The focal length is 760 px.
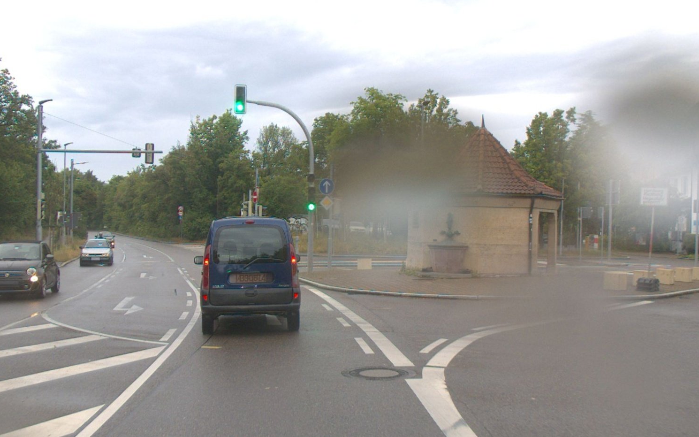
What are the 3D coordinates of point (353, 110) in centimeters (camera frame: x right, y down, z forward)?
(32, -804, 5945)

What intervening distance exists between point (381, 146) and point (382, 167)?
1.67 meters

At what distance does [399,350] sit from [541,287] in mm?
11553

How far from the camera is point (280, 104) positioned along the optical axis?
28.9 metres

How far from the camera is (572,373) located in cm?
900

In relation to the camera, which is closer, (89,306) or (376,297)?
(89,306)

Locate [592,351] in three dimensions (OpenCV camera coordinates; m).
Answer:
(3.53, 1.84, 11.11)

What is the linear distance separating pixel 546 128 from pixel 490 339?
1601 inches

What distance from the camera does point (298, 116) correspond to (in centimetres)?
2910

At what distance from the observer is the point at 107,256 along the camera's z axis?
135 ft

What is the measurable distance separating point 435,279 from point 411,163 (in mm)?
30149

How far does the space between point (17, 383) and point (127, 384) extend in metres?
1.27

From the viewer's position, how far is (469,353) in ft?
33.4

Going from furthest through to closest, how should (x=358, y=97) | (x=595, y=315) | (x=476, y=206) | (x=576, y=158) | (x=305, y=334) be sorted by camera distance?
1. (x=358, y=97)
2. (x=576, y=158)
3. (x=476, y=206)
4. (x=595, y=315)
5. (x=305, y=334)

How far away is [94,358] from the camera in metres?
9.68

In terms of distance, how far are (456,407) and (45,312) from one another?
11703 millimetres

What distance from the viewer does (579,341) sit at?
12.0 meters

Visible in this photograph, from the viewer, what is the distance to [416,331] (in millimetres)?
12176

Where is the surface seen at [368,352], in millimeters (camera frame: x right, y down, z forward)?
(252, 1720, 10192)

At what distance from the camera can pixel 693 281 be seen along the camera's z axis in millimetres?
26308

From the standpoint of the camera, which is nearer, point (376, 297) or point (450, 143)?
point (376, 297)

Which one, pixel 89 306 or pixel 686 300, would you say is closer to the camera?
pixel 89 306

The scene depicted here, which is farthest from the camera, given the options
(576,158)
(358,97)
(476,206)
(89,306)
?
(358,97)
